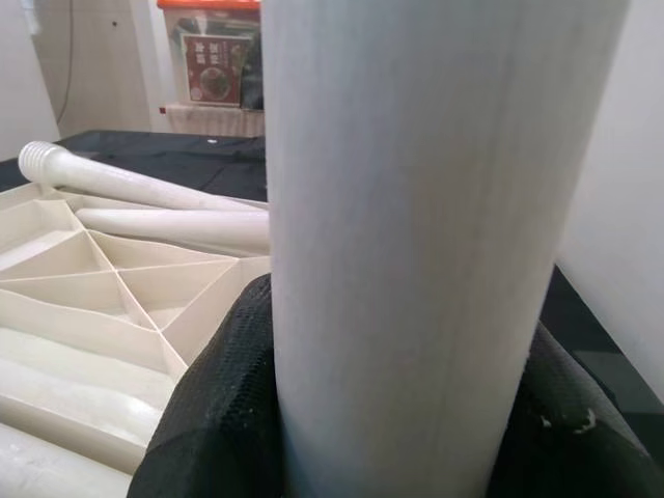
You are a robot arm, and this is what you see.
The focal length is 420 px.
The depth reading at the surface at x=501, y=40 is 4 centimeters.
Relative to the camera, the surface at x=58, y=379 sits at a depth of 21 centimeters.
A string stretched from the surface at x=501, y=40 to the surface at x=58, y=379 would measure 24 centimeters.
